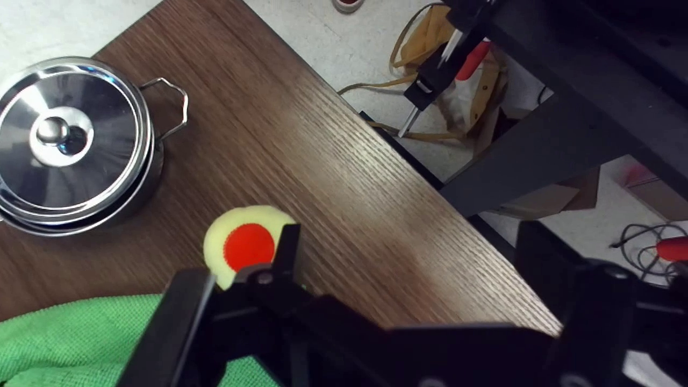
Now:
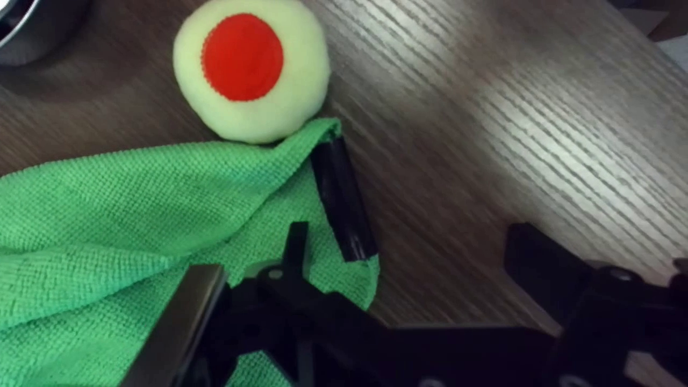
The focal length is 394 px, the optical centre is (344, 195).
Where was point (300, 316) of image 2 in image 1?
on the gripper
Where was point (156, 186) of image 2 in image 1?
hidden
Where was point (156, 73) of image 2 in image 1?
[186, 241]
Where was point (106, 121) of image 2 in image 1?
[144, 270]
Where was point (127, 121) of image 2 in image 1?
[158, 272]
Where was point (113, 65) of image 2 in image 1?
[157, 233]
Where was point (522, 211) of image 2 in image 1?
hidden
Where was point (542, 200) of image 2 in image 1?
hidden
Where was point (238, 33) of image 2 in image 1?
[249, 232]
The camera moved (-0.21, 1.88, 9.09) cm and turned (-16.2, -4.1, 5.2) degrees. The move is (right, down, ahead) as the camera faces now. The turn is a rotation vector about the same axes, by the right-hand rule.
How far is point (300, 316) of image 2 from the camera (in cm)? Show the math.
Match in image 1: it moves with the camera, so can't triangulate
Estimated depth ~ 9.1 cm
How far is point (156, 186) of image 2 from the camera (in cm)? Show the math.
Match in image 1: hidden, so can't triangulate
Estimated depth ~ 15.8 cm
